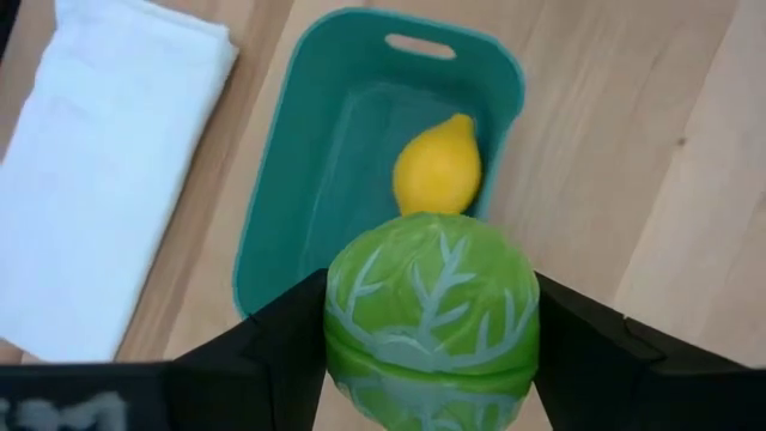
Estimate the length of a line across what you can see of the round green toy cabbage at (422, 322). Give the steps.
True size ≈ 4.4 cm
Edges: (324, 322), (537, 322)
Apparent size = 537 − 324 = 213 px
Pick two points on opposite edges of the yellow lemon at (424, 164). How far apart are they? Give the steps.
True size ≈ 4.1 cm
Edges: (395, 166), (480, 162)
Apparent size = √((480 − 395)² + (166 − 162)²) = 85 px
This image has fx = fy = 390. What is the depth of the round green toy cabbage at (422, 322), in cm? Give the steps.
Distance = focal length × true size / apparent size = 390 × 4.4 / 213 = 8.1 cm
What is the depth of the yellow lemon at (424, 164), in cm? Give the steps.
Distance = focal length × true size / apparent size = 390 × 4.1 / 85 = 18.8 cm
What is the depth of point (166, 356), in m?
0.245
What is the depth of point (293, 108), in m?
0.180
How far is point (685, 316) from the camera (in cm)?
20.5
